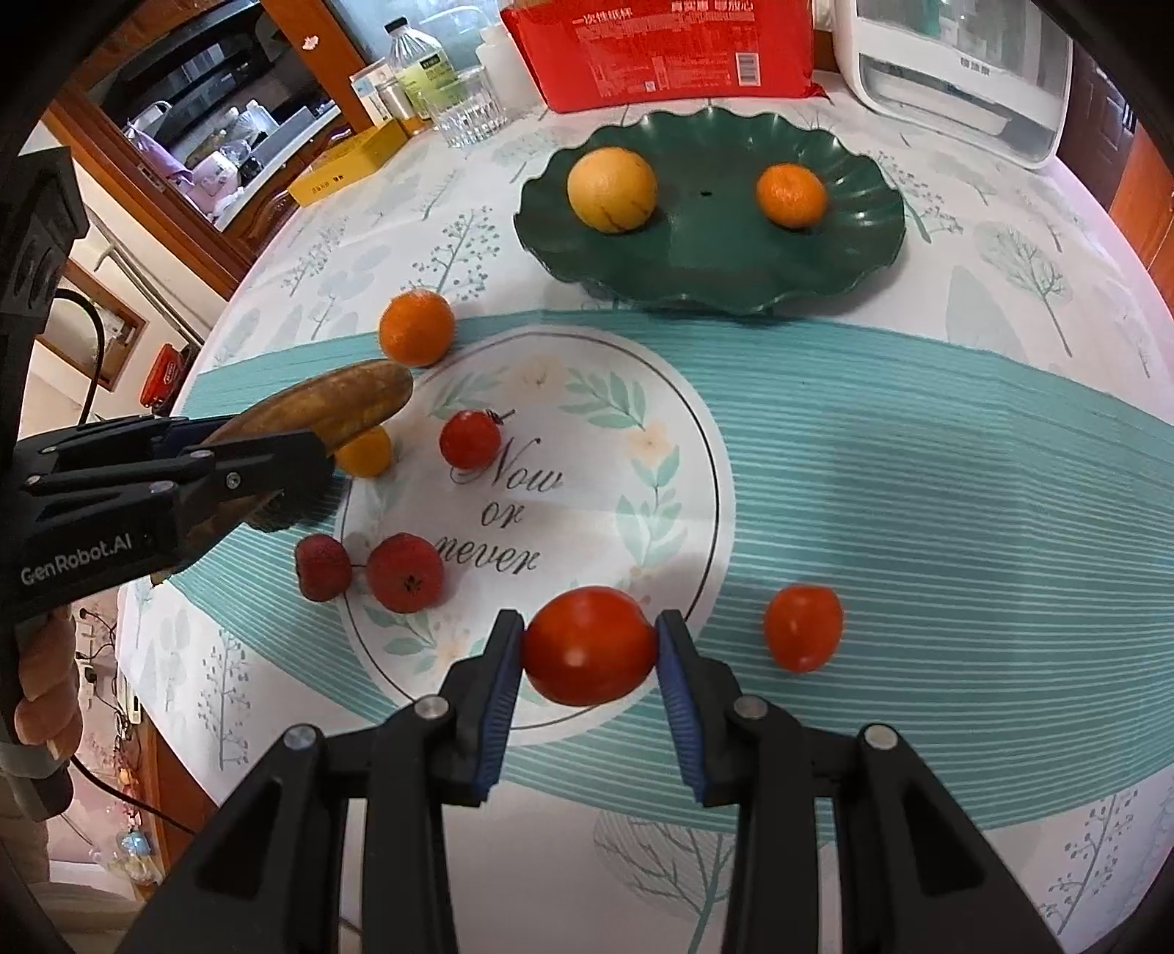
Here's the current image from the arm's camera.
With the white floral plate @ (x=609, y=481) as the fixed target, is the red tomato @ (x=588, y=647) moved down or up in the image?
Answer: Up.
Is the red tomato @ (x=588, y=647) too wide to fit between gripper fingers that open to 2 centimetres? Answer yes or no.
Answer: Yes.
is the white floral plate @ (x=609, y=481) closer to the camera than the red tomato @ (x=588, y=647) or farther? one word please
Answer: Farther.
